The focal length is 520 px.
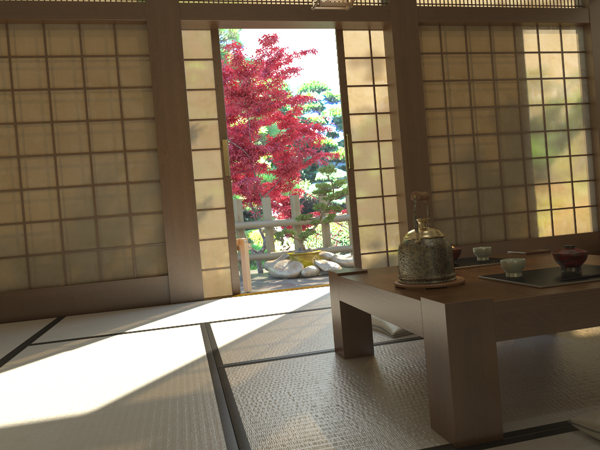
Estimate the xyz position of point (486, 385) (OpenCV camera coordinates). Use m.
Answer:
(0.45, 0.39, 1.27)

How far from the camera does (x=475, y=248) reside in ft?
7.07

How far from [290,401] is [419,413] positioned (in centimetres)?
41

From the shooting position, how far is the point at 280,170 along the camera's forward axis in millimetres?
7781

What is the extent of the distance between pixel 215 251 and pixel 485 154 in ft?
8.57

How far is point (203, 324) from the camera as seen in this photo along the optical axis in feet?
10.2

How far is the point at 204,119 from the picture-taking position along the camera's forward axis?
4.33 metres

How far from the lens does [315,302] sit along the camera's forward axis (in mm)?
3580

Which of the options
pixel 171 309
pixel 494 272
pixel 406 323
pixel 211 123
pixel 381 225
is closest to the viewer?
pixel 406 323

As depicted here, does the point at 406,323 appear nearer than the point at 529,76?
Yes

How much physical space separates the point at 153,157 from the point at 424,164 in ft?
7.54

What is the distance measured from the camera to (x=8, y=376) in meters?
2.27

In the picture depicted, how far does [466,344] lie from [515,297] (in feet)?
0.60

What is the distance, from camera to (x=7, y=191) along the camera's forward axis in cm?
389

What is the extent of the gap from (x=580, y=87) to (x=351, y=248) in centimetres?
340

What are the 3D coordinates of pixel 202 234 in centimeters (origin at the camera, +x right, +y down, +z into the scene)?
(-81, 8, 433)

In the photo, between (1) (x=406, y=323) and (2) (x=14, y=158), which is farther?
(2) (x=14, y=158)

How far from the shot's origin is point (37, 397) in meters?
1.93

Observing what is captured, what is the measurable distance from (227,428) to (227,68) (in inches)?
243

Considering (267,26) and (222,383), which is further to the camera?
(267,26)

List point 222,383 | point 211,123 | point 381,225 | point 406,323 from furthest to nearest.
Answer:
1. point 381,225
2. point 211,123
3. point 222,383
4. point 406,323

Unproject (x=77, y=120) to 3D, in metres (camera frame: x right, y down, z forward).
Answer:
(-1.72, -0.80, 4.00)

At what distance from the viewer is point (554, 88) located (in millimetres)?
4979
